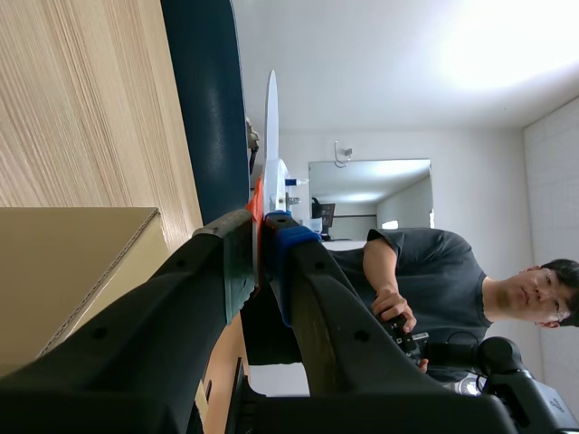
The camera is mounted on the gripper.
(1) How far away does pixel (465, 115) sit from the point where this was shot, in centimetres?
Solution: Seen from the camera, pixel (465, 115) lies at a depth of 230.7 centimetres.
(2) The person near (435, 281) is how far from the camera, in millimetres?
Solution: The person near (435, 281) sits 1118 millimetres from the camera.
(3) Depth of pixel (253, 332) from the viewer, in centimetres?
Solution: The range from the camera to pixel (253, 332) is 110.6 centimetres.
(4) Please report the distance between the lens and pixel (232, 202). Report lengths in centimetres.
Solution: Pixel (232, 202) sits 63.5 centimetres from the camera.
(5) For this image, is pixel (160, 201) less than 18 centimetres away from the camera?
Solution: nope
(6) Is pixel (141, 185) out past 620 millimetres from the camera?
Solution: nope
